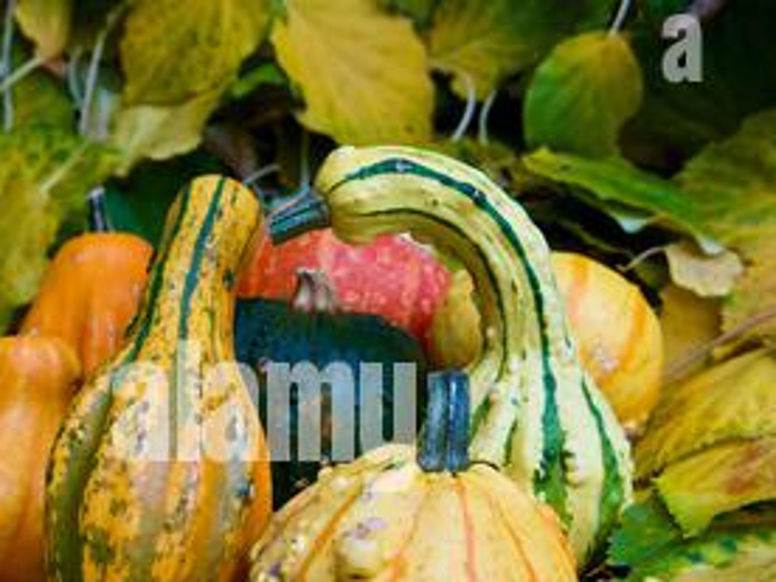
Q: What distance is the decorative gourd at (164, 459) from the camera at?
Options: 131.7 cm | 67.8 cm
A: 67.8 cm
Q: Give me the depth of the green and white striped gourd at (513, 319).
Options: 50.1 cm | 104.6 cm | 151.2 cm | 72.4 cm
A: 72.4 cm
